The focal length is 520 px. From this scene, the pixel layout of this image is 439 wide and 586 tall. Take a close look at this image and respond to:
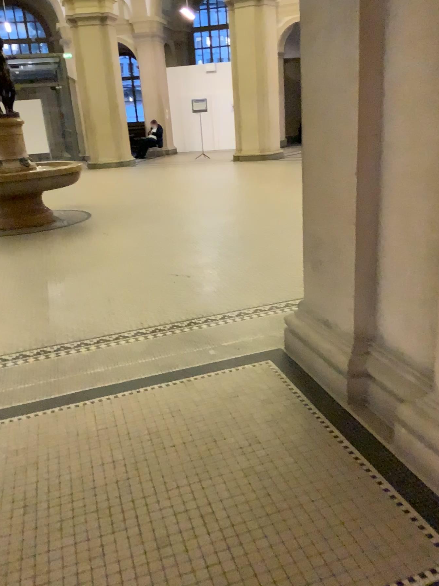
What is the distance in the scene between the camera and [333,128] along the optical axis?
7.68 ft

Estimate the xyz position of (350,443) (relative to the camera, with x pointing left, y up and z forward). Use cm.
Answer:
(-55, -63, 219)

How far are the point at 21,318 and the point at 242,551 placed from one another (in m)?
2.82

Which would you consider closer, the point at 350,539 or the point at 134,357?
the point at 350,539

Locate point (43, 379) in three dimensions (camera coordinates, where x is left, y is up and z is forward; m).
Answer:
(1.00, -0.49, 2.96)

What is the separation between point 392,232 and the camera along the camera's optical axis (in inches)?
88.0

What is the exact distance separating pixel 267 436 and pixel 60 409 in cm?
108

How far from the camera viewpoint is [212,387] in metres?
2.76

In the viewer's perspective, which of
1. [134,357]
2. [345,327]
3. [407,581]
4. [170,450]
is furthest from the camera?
[134,357]

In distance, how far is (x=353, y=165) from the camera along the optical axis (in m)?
2.26

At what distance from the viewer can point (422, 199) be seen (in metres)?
2.00

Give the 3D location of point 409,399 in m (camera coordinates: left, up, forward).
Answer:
(-0.76, -0.42, 2.08)

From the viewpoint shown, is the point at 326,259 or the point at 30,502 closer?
the point at 30,502

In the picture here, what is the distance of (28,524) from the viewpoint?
1.89 meters

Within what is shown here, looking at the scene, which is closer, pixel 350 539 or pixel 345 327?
pixel 350 539

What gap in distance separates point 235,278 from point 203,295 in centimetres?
45

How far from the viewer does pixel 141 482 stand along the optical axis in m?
2.06

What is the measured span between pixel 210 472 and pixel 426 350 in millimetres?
997

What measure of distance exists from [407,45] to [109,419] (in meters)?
2.06

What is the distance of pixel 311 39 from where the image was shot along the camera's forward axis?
94.9 inches

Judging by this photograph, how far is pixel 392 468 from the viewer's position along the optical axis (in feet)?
6.62

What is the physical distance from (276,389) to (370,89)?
4.87 ft

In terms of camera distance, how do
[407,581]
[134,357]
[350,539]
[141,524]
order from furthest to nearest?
1. [134,357]
2. [141,524]
3. [350,539]
4. [407,581]
